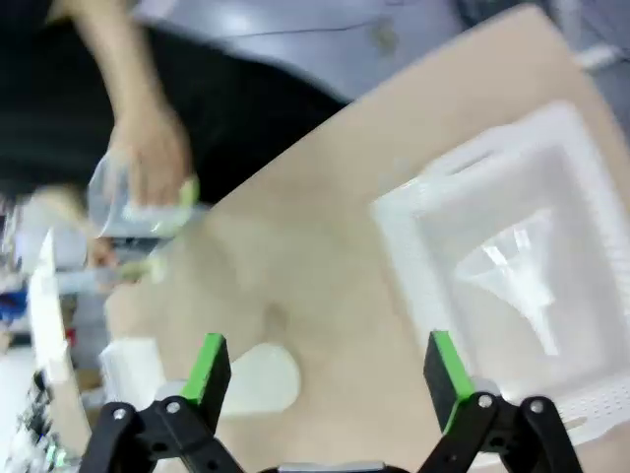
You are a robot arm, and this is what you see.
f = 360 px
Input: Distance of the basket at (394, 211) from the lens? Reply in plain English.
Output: The distance from the camera to the basket at (394, 211) is 14.4 inches.
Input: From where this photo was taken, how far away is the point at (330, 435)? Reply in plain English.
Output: The camera sees the point at (330, 435) at a depth of 18.1 inches.
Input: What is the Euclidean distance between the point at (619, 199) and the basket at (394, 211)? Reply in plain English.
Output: Taking depth into account, the point at (619, 199) and the basket at (394, 211) are 9.7 inches apart.
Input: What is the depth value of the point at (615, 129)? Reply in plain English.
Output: Along the camera's viewing axis, the point at (615, 129) is 10.4 inches out.
